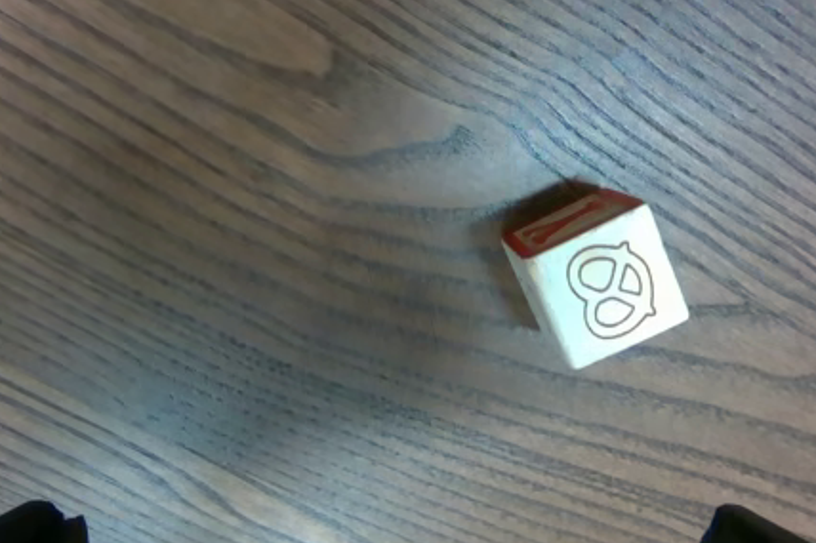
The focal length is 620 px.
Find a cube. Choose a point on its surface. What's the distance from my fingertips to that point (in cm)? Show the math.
Where the fingertips would meet: pixel (364, 540), depth: about 9.5 cm
Cube: pixel (590, 260), depth: about 13.9 cm
Forward = object depth - fingertip depth = 13.9 - 9.5 = 4.4 cm
Right of the fingertips: about 5.0 cm
Down from the fingertips: about -4.8 cm
Straight-line distance = sqrt(forward^2 + right^2 + down^2) = sqrt(4.4^2 + 5.0^2 + (-4.8)^2) = 8.2 cm
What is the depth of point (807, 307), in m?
0.174
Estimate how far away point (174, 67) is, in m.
0.156
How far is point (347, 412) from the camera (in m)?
0.185
